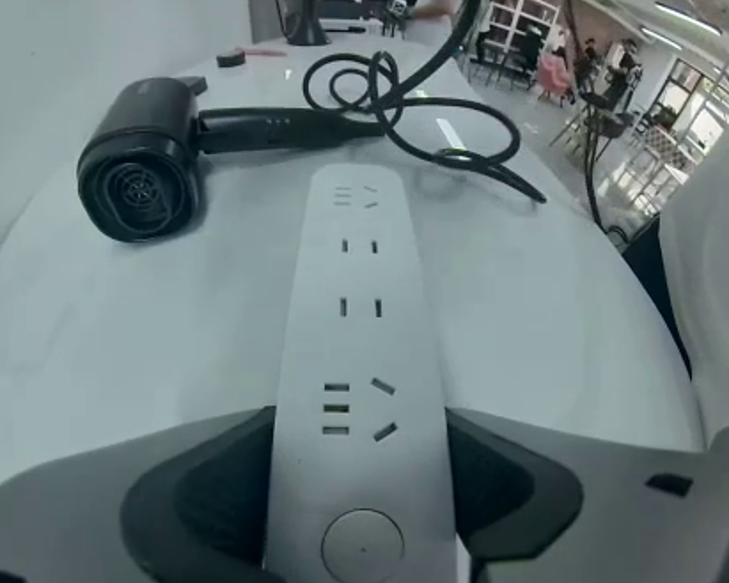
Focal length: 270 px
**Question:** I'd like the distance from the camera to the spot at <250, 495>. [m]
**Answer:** about 0.074 meters

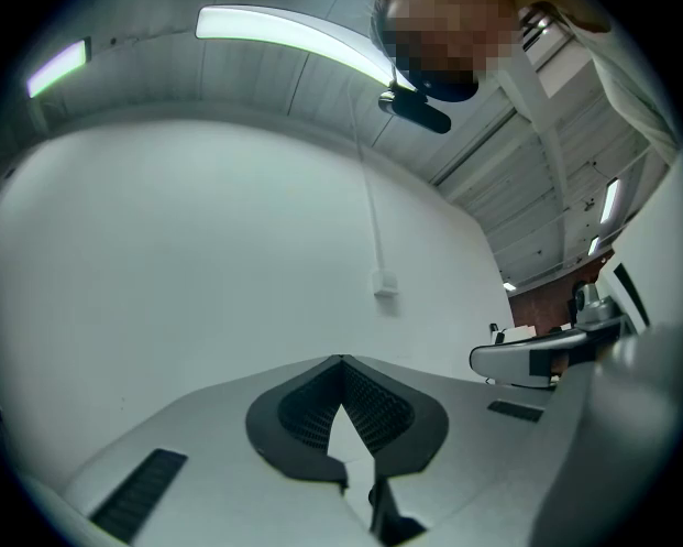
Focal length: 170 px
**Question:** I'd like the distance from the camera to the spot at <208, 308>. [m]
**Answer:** about 0.355 meters

